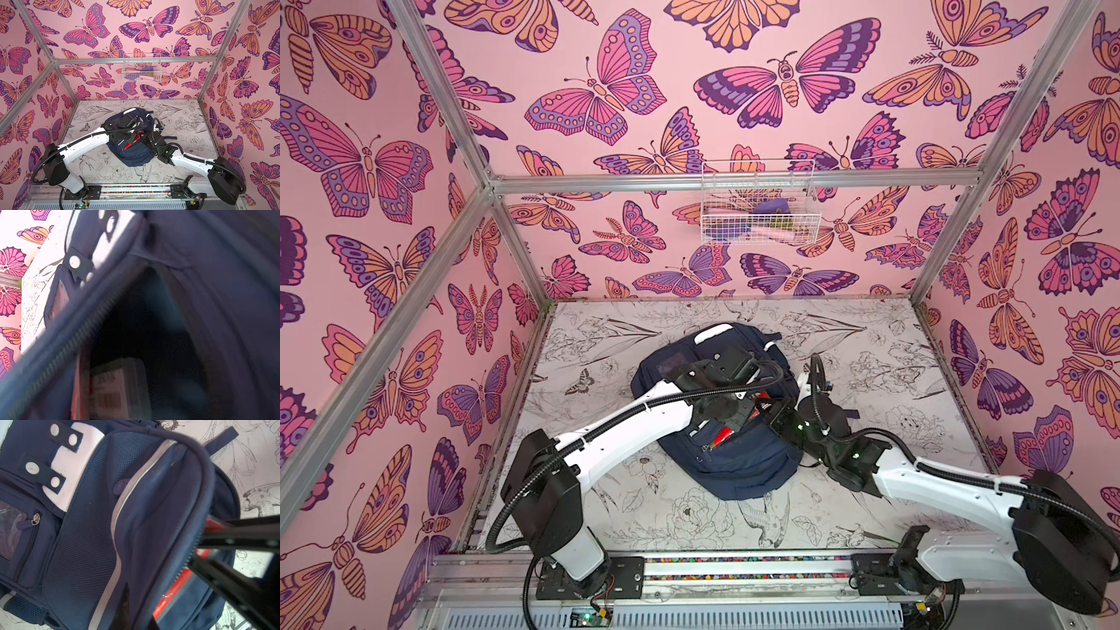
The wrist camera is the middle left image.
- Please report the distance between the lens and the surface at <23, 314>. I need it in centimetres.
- Roughly 63.2 centimeters
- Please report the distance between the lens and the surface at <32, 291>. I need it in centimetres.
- Roughly 59.6 centimeters
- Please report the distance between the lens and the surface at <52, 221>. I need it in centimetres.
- Roughly 56.6 centimeters
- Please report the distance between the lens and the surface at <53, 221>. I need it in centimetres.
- Roughly 56.8 centimeters
